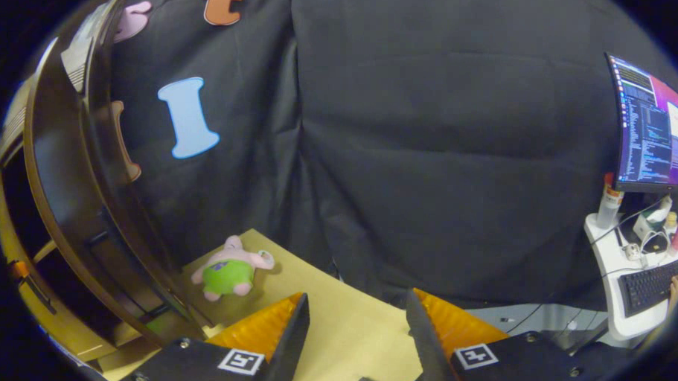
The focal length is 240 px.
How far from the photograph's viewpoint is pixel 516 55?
1.175 feet

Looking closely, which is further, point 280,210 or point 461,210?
point 280,210

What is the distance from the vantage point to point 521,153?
446 mm

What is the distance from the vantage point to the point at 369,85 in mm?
649

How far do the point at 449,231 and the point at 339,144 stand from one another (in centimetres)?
47.8

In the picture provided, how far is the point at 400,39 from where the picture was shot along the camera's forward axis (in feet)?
1.759

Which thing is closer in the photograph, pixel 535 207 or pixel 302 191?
pixel 535 207

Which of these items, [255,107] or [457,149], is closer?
[457,149]

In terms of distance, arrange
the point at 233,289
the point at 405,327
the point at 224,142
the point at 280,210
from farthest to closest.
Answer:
the point at 280,210, the point at 224,142, the point at 233,289, the point at 405,327

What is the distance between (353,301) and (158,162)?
0.658 meters

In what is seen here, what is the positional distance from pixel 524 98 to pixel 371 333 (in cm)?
65.9

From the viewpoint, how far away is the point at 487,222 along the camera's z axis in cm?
57.5

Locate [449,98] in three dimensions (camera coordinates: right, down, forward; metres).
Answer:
(0.271, -0.264, 0.510)

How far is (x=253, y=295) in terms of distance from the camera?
484 millimetres

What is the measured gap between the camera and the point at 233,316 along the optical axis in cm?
43.0

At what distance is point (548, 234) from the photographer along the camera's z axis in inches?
19.24

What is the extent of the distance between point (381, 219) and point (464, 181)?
33.4 centimetres

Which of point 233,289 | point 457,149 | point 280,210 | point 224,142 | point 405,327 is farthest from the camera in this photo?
point 280,210

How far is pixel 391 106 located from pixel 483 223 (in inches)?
18.10

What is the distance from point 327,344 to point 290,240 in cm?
60.7

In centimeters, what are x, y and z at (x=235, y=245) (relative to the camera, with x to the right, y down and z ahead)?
(-28.2, 16.5, 58.8)

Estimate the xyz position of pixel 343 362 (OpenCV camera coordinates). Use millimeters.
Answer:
(1, 332, 309)

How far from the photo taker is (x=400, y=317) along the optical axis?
37.4cm
